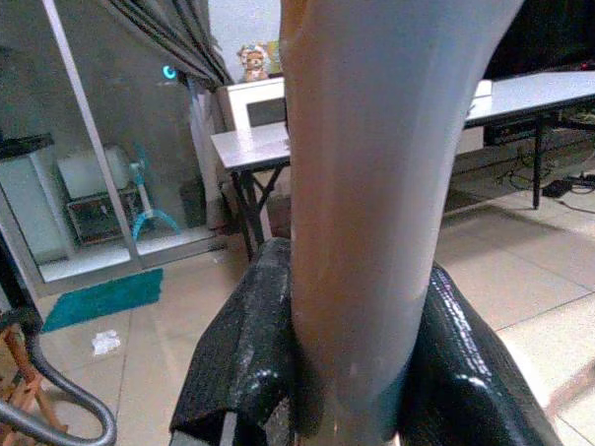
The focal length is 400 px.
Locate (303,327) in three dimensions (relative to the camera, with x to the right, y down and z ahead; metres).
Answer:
(0.001, 0.016, 0.062)

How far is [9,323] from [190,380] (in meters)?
1.107

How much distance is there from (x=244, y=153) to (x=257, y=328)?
1.052 metres

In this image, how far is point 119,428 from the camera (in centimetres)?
108.8

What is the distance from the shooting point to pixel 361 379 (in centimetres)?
6.1

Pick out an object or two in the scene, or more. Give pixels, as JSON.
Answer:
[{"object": "broom handle", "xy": [380, 181]}]

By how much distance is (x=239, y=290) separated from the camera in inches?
2.91

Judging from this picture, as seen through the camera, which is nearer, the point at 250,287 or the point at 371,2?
the point at 371,2

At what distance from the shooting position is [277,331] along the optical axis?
0.061 m

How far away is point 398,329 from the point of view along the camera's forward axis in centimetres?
5.8

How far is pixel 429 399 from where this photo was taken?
0.061 m

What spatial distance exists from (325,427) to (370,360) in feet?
0.056

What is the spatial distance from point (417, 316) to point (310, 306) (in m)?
0.016

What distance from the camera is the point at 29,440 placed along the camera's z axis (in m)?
0.946

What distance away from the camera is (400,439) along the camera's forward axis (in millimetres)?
73

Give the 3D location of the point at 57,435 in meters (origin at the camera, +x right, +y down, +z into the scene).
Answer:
(-0.523, 0.464, 0.900)
